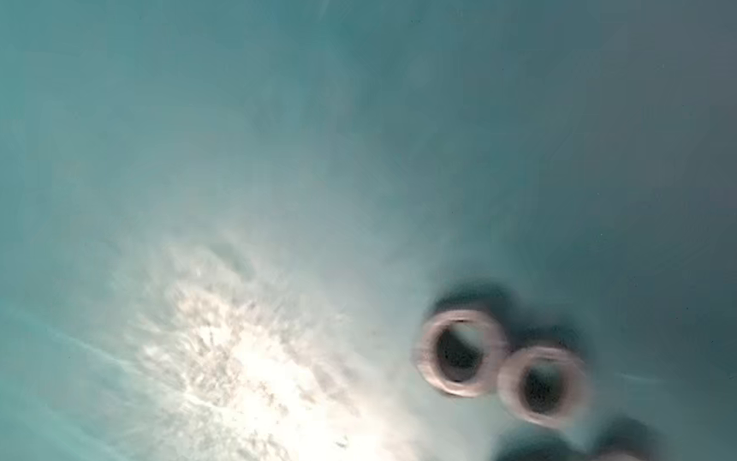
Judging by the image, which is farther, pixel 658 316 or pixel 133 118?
pixel 133 118

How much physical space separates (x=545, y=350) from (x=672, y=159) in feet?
0.193

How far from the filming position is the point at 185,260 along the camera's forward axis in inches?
7.26

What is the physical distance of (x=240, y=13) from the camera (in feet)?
0.600

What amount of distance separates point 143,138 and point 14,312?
0.074m

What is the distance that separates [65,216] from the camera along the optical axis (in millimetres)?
191

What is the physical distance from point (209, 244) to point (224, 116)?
3.7 centimetres

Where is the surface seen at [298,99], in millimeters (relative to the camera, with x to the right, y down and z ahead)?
(-22, -36, 179)

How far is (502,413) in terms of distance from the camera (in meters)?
0.169

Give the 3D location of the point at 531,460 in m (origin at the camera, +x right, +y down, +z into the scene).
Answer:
(0.048, 0.064, 0.166)

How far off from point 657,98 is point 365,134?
0.264 feet

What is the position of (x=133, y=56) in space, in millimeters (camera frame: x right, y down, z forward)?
(-75, -50, 188)

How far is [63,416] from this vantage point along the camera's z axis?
190mm

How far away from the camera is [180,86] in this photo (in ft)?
0.609

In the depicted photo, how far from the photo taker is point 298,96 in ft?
0.589

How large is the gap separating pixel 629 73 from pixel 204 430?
6.36 inches

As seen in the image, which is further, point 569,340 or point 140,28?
point 140,28

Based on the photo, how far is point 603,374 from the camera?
164 millimetres

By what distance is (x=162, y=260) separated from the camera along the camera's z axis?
0.186 meters

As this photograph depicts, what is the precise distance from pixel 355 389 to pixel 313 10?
0.107m

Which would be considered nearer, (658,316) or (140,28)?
(658,316)
